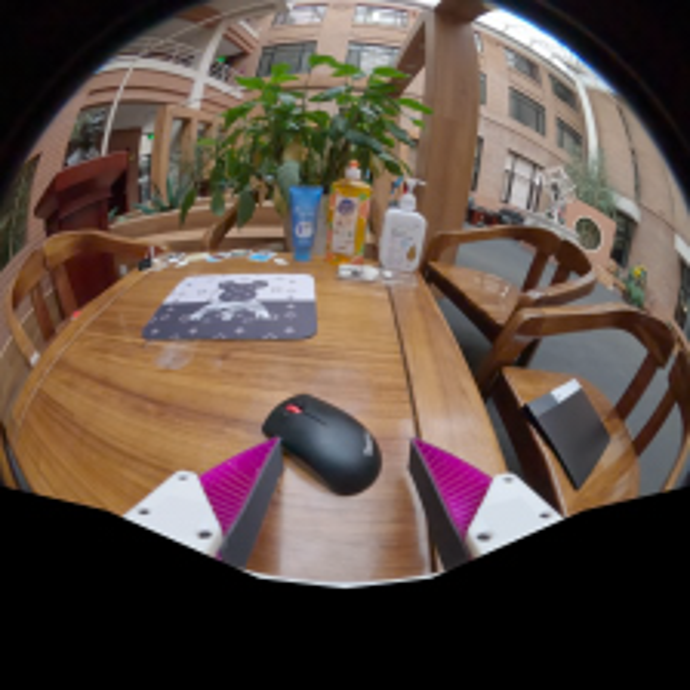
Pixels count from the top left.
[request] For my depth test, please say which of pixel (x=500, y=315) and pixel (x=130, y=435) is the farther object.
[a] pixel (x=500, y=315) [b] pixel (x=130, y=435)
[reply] [a] pixel (x=500, y=315)
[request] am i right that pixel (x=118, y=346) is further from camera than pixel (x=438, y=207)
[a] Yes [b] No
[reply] [b] No
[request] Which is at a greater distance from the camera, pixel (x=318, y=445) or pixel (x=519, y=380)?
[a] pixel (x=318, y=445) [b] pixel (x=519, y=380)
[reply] [b] pixel (x=519, y=380)
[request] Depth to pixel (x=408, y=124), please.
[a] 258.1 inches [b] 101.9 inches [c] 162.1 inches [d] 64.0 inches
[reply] [c] 162.1 inches
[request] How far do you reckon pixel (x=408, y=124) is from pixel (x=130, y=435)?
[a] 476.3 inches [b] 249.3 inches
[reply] [b] 249.3 inches
